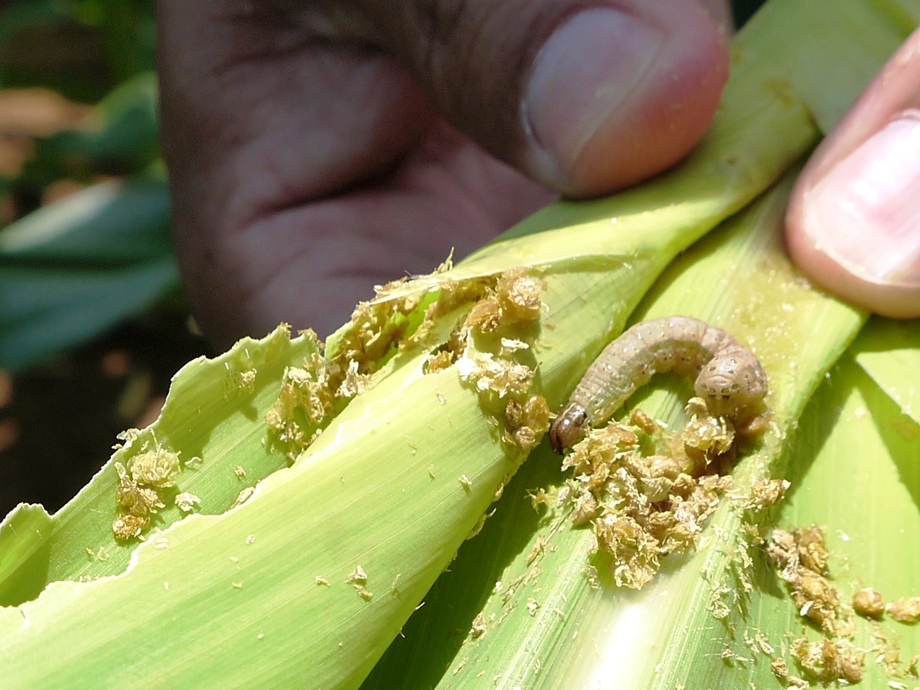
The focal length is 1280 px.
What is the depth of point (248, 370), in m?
0.107
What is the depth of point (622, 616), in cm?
10.3
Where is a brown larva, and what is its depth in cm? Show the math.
Pixel: (661, 355)
Opposite edges: (571, 395), (755, 357)
Size in the image = √((755 − 571)² + (395 − 357)²) = 188 px
True size ≈ 1.7 cm
Distance from the camera = focal length × true size ÷ size in the image = 1280 × 1.7 ÷ 188 = 11.6 cm
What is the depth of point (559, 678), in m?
0.099
